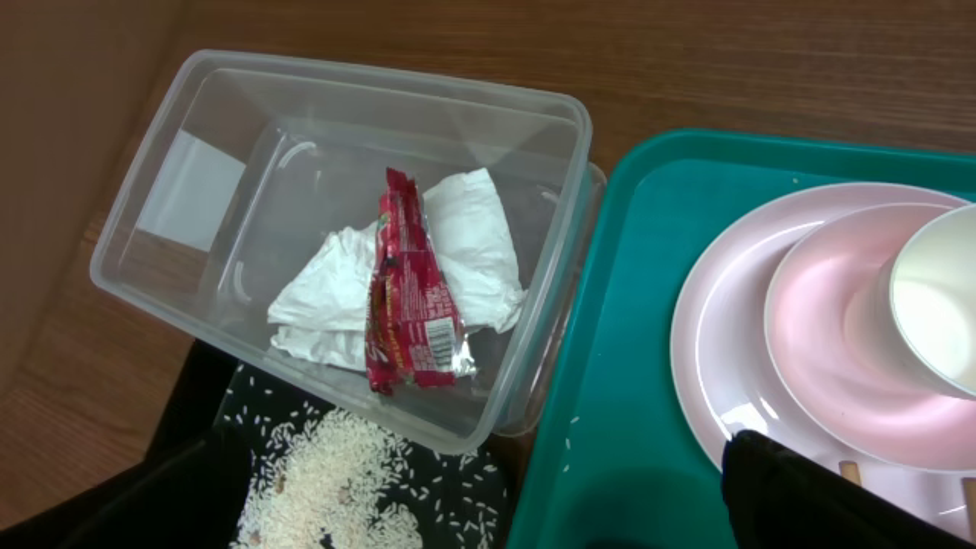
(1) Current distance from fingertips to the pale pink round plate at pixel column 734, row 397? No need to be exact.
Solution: 9 inches
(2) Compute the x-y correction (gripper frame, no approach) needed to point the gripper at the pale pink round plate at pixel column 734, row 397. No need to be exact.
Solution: right 5 inches, then down 4 inches
